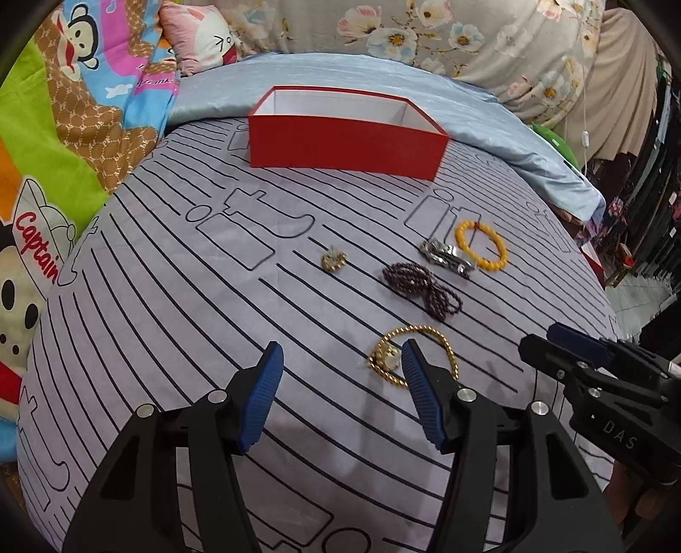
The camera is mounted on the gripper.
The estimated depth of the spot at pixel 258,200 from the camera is 233 mm.
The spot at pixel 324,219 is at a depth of 226 mm.
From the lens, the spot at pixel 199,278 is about 172 mm away.
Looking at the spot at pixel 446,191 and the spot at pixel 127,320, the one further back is the spot at pixel 446,191.
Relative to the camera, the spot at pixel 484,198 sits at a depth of 300 mm.
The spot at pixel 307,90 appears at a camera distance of 344 mm.
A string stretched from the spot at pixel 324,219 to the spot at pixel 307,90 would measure 279 mm.
